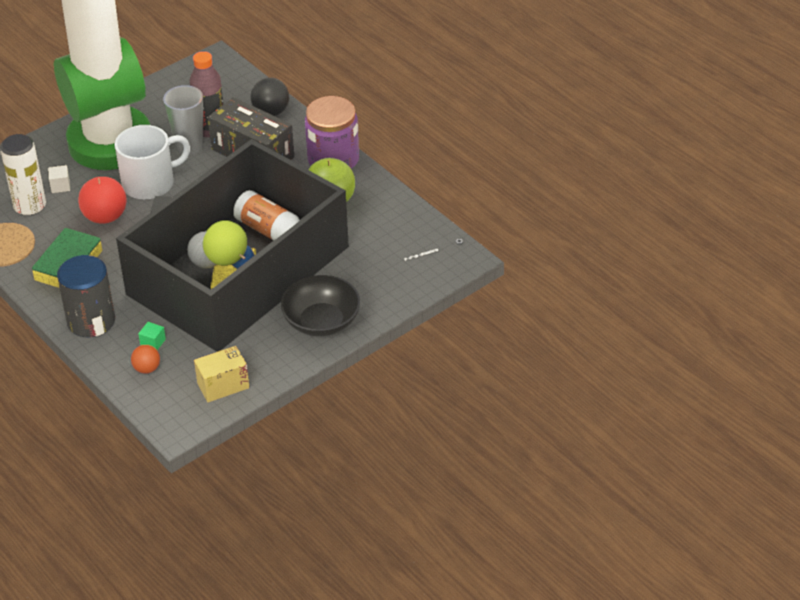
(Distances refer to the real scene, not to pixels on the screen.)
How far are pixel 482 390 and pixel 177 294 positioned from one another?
1.237 meters

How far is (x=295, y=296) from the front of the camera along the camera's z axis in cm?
286.6

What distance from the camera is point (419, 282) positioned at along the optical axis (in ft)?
9.550

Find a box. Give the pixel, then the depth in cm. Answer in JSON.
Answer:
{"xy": [221, 374], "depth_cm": 271.2}

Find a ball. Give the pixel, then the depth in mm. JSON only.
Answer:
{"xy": [270, 96], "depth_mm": 3164}

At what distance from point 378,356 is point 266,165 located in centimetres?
106.8

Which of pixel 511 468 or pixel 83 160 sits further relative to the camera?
pixel 511 468

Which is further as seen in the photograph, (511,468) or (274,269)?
(511,468)

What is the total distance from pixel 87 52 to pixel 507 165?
1631mm

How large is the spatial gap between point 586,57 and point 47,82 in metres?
1.359

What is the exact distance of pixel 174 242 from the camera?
292.8 cm

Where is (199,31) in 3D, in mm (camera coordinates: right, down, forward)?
(-519, -695, 4825)

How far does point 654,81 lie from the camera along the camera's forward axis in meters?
4.636

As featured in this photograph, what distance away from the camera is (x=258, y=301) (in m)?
2.835

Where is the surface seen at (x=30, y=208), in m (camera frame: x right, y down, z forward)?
(-0.600, -0.149, 3.029)

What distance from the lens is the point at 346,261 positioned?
9.674 ft

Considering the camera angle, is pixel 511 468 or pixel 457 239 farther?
pixel 511 468

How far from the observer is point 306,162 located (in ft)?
10.247

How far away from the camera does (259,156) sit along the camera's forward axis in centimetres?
297.9
